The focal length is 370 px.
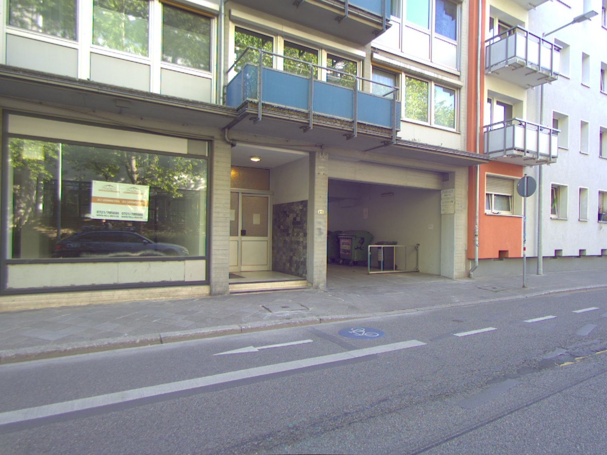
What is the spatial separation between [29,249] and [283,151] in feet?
25.9

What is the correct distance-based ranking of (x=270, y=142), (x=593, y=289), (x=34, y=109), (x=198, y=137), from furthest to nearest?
(x=593, y=289)
(x=270, y=142)
(x=198, y=137)
(x=34, y=109)

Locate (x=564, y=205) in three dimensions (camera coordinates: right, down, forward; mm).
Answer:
(10704, -881, 15039)

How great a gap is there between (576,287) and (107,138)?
42.7 ft

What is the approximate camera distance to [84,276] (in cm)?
716

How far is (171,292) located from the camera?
7.87m

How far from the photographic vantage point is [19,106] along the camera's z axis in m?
6.63

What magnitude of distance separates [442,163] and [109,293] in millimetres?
9799

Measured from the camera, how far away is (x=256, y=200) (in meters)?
11.4

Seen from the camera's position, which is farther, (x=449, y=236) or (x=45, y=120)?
(x=449, y=236)

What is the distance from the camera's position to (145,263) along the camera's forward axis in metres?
7.67

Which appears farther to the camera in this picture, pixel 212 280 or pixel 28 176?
pixel 28 176

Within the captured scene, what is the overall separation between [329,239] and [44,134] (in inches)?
452

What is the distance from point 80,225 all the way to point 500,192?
19382mm

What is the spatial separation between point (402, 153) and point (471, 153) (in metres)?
2.13

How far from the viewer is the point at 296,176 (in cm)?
1016

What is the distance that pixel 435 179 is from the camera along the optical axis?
12.4m

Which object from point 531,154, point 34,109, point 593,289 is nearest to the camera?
point 34,109

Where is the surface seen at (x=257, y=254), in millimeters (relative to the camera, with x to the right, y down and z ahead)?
(-1418, 803, 11429)

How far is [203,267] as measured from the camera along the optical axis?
26.9 feet

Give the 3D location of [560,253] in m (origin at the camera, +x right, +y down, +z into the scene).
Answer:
(10.62, 1.01, 15.16)

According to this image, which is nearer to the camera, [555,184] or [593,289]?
[593,289]

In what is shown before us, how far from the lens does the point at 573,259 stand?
1573 centimetres
